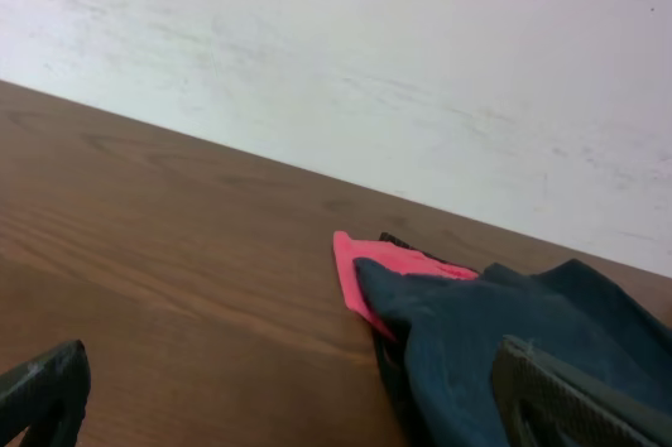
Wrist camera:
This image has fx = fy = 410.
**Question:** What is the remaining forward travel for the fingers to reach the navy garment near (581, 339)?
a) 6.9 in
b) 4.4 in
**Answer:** a

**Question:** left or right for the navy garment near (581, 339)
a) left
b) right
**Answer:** b

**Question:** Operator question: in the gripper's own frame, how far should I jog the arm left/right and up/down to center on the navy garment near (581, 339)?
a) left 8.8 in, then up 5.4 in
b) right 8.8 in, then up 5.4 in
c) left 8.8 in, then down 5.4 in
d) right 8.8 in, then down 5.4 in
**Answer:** d

